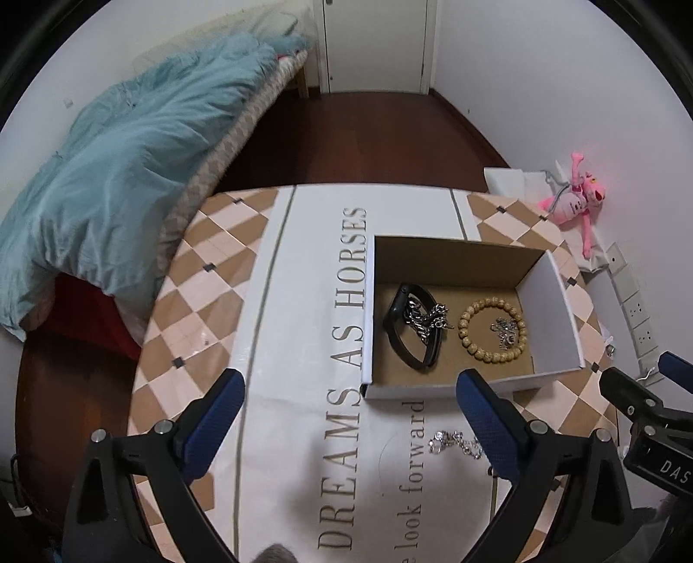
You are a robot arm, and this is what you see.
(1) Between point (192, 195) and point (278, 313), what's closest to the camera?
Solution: Of the two, point (192, 195) and point (278, 313), the one nearest the camera is point (278, 313).
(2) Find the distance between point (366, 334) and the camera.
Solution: The distance from the camera to point (366, 334) is 16.8 centimeters.
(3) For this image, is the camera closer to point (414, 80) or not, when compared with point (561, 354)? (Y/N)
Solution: N.
